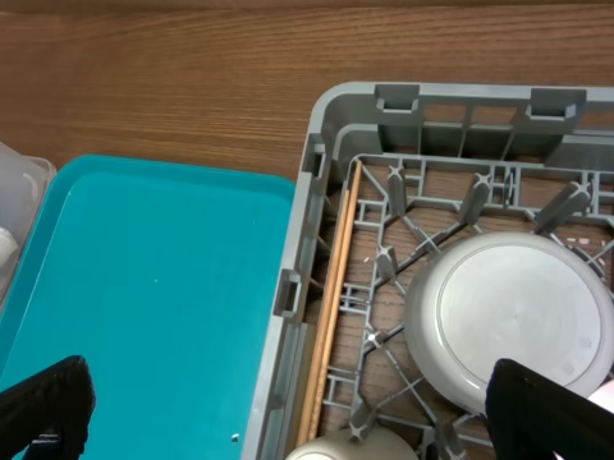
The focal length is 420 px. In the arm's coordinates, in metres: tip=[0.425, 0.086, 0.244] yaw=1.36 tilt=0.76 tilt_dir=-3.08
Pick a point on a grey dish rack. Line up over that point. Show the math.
Grey dish rack: at (605, 141)
Where the gripper would land: (367, 362)
Gap right in the image ≈ 0.165 m
Gap up in the image ≈ 0.141 m
Image right, in the arm's axes = (cos(yaw), sin(yaw)) = (cos(1.36), sin(1.36)) = (0.209, 0.978)
Image up, in the arm's axes = (-sin(yaw), cos(yaw)) = (-0.978, 0.209)
Move = gap right × image right + gap up × image up = 0.165 × (0.209, 0.978) + 0.141 × (-0.978, 0.209) = (-0.103, 0.191) m
Goal = tip + move = (0.425, 0.086) + (-0.103, 0.191) = (0.322, 0.277) m
Distance to move = √((-0.103)² + 0.191²) = 0.217 m
Lined up before moving (within 0.02 m)? 0.217 ≥ 0.02, so no
